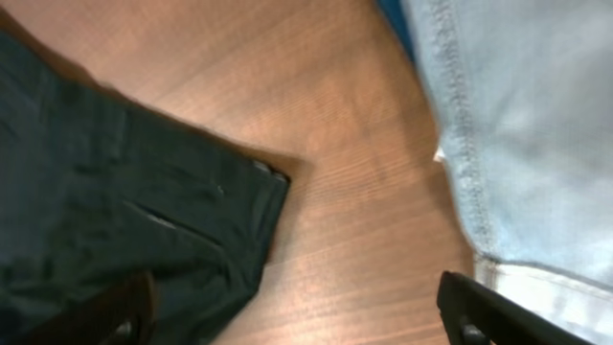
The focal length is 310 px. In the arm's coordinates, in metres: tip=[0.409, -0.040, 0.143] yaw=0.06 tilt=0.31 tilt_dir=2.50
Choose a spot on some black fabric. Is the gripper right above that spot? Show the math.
Black fabric: pixel (132, 197)
Where the gripper would land: (351, 172)
Offset right in the image ≈ -0.210 m
Offset up in the image ≈ -0.037 m
Image right, in the arm's axes = (cos(yaw), sin(yaw)) = (cos(0.06), sin(0.06)) = (0.998, 0.060)
Image up, in the arm's axes = (-sin(yaw), cos(yaw)) = (-0.060, 0.998)
Move = offset right × image right + offset up × image up = -0.210 × (0.998, 0.060) + (-0.037) × (-0.060, 0.998) = (-0.207, -0.050) m
Target = tip + move = (0.409, -0.040) + (-0.207, -0.050) = (0.202, -0.090) m
Length of the move = √((-0.207)² + (-0.050)²) = 0.213 m
Lined up (within 0.02 m)? 0.213 ≥ 0.02, so no
